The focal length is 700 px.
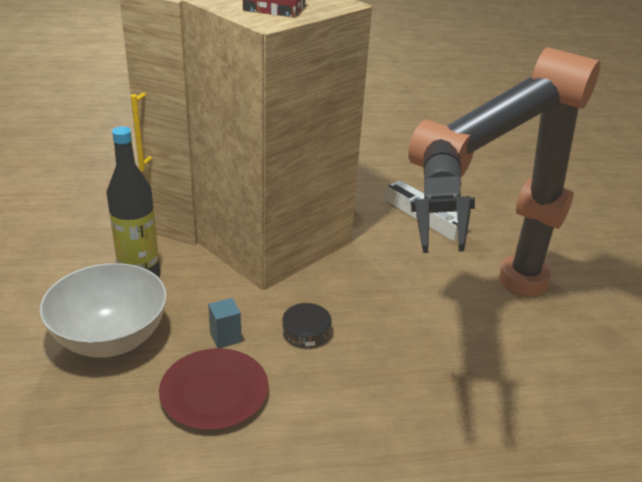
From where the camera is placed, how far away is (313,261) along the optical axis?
4.532 ft

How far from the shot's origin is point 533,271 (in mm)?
1320

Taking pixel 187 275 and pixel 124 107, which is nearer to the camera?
pixel 187 275

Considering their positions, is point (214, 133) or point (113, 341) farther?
point (214, 133)

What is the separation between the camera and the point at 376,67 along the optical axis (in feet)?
7.38

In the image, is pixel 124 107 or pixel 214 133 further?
pixel 124 107

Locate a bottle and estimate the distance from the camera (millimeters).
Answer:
[132, 208], 1200 millimeters

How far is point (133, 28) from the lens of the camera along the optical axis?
3.923 ft

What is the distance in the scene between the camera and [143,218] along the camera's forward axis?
122.3 centimetres

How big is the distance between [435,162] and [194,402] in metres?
0.51

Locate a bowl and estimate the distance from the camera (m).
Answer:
[104, 308], 1.230 m

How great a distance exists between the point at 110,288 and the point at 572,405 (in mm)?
800

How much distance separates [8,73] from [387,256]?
52.40 inches

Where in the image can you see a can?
(306, 325)

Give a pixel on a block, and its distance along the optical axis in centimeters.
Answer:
(225, 323), 115.4 centimeters

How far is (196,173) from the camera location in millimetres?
1319

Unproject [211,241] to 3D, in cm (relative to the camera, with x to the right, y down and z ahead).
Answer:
(-21.4, 0.2, 137.9)

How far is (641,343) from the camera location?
124.0cm

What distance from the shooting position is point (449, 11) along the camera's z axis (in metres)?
2.77

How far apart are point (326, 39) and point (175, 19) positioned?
252mm

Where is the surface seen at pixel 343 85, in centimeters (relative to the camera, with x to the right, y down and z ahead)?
(3.8, -26.6, 120.6)
